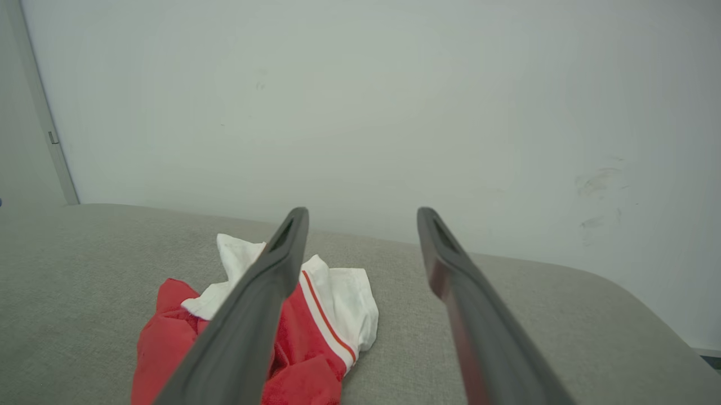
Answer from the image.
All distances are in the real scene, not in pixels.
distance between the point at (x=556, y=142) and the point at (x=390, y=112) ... 35 cm
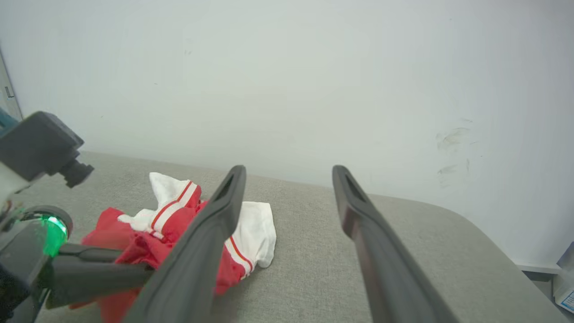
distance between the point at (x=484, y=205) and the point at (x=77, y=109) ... 132 cm
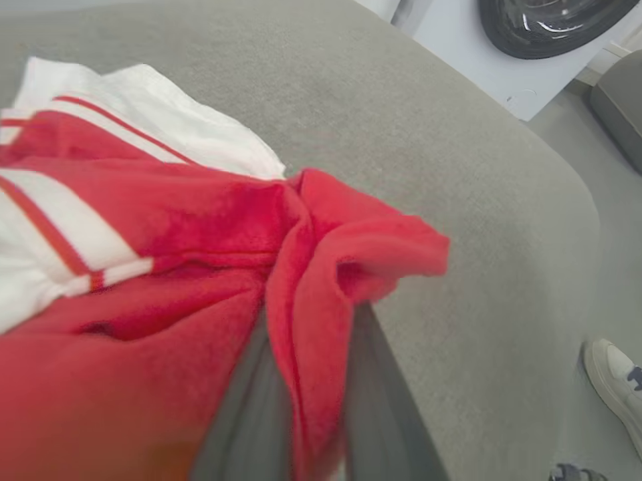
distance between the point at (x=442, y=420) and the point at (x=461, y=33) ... 88 cm
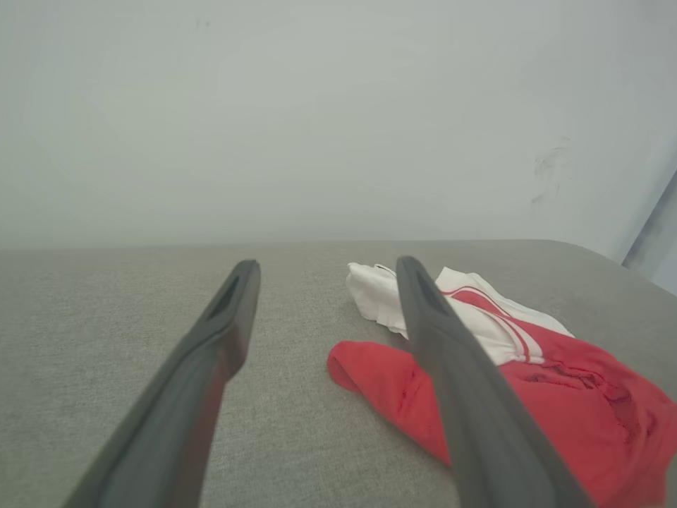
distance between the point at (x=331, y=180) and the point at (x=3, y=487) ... 54 cm
